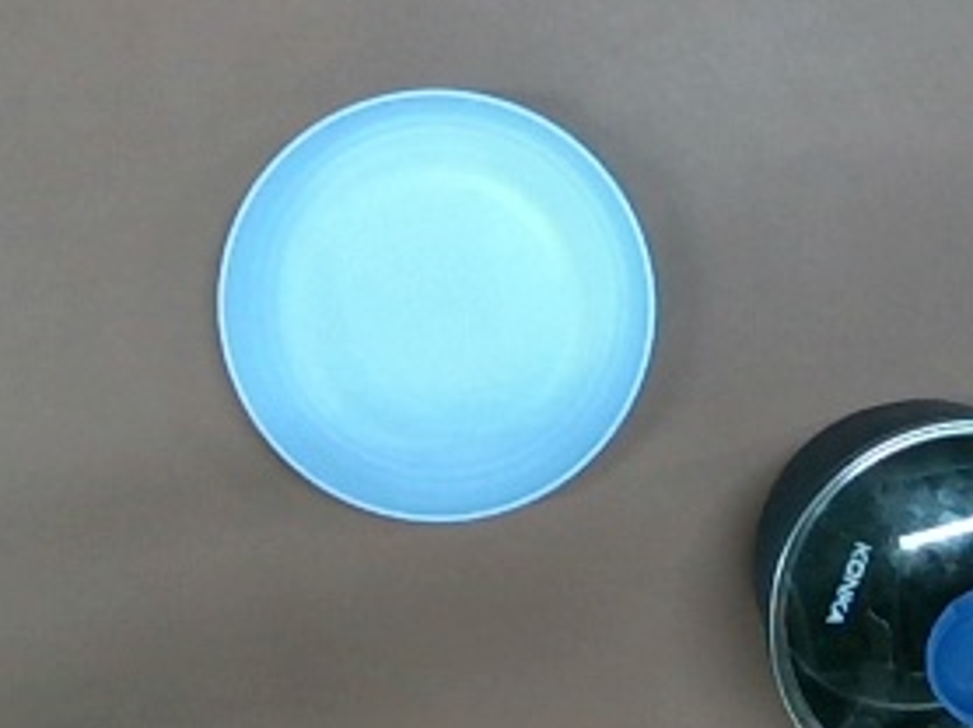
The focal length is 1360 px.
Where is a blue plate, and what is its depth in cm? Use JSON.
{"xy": [435, 299], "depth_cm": 63.9}
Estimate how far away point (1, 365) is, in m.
0.648
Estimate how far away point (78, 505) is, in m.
0.653
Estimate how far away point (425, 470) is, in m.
0.638
